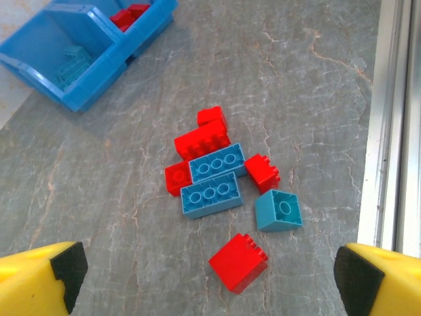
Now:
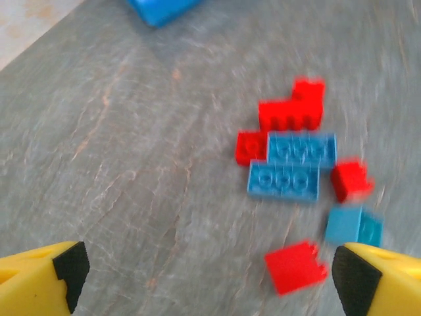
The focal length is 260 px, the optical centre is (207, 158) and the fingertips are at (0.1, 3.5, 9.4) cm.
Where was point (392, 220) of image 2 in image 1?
[305, 193]
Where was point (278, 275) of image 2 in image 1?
[223, 272]
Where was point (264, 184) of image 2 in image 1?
[196, 202]
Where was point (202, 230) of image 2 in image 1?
[159, 265]
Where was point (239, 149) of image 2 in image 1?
[168, 181]
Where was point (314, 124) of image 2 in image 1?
[222, 139]
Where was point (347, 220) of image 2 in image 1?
[266, 204]
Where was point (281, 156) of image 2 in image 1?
[204, 174]
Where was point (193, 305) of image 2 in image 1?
out of view
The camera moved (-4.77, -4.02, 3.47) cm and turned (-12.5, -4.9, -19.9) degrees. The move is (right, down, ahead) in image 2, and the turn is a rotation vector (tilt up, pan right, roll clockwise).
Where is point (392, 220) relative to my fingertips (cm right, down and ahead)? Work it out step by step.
Same point in image 1: (305, 193)
Lens distortion: small
With the camera's turn undone = (305, 193) rotated by (12.5, 4.9, 19.9) degrees = (320, 173)
Disparity in x = 320 − 392 = -72 px
Pixels from centre = 320 − 207 = 113 px
Depth = (focal length × move right − pixels from centre × move ahead) / disparity = (260 × (-4.77) − 113 × 3.47) / (-72) = (-1240.2 − 392.11) / (-72) = -1632.31 / (-72) = 22.7 cm
Right of the camera ≈ 16.4 cm
Down from the camera ≈ 5.4 cm
From the fingertips = (right, down, depth) − fingertips = (16.4, 5.4, 22.7) − (0.1, 3.5, 9.4) = (16.3, 1.9, 13.3) cm
Between the fingers? no
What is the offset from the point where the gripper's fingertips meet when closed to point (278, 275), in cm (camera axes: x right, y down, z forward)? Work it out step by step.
Same point in image 1: (223, 272)
Lens distortion: small
With the camera's turn undone = (223, 272) rotated by (12.5, 4.9, 19.9) degrees = (215, 213)
Disparity in x = 215 − 278 = -63 px
Pixels from centre = 215 − 207 = 8 px
Depth = (focal length × move right − pixels from centre × move ahead) / disparity = (260 × (-4.77) − 8 × 3.47) / (-63) = (-1240.2 − 27.76) / (-63) = -1267.96 / (-63) = 20.1 cm
Right of the camera = (x − centre x) × depth / focal length = (278 − 207) × 20.1 / 260 = 5.5 cm
Down from the camera = (y − centre y) × depth / focal length = (275 − 158) × 20.1 / 260 = 9.0 cm
From the fingertips = (right, down, depth) − fingertips = (5.5, 9.0, 20.1) − (0.1, 3.5, 9.4) = (5.4, 5.5, 10.7) cm
Between the fingers? no
